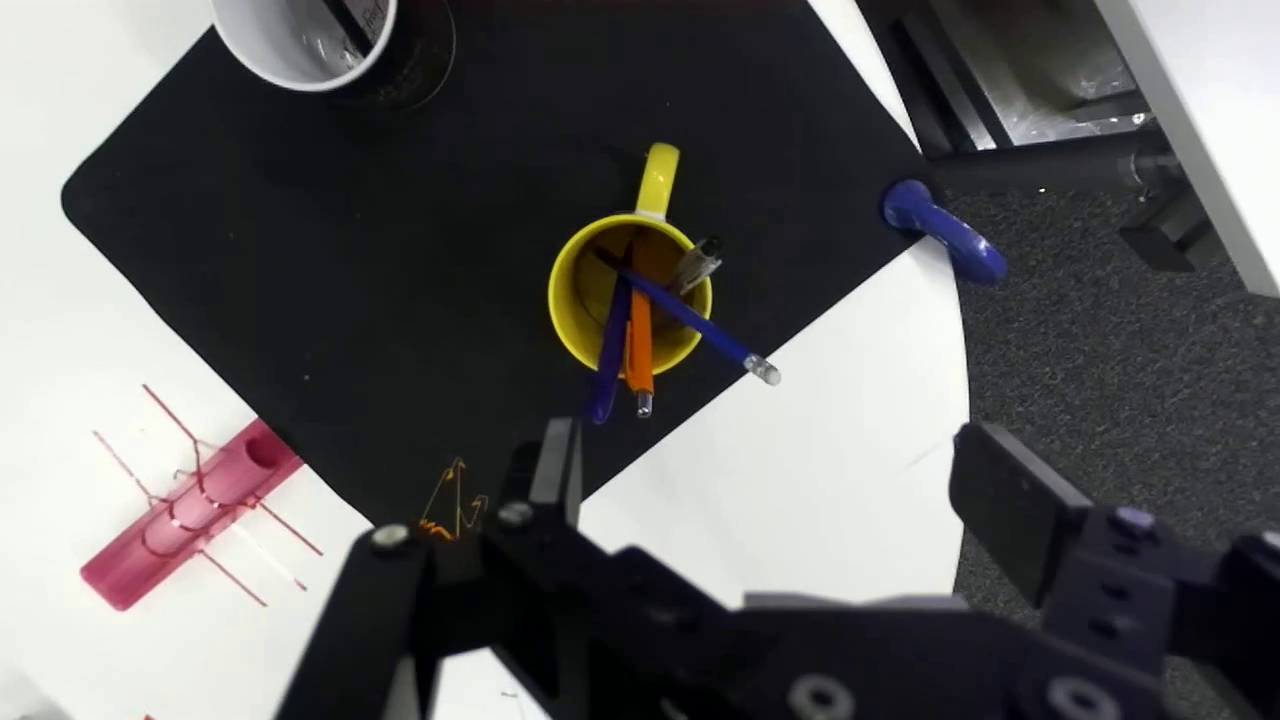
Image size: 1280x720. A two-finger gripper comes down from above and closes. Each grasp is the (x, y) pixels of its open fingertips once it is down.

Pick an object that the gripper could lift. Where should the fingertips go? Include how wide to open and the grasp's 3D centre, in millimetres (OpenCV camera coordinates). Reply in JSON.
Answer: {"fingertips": [[161, 478], [230, 544]], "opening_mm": 64, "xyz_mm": [-300, 106, 475]}

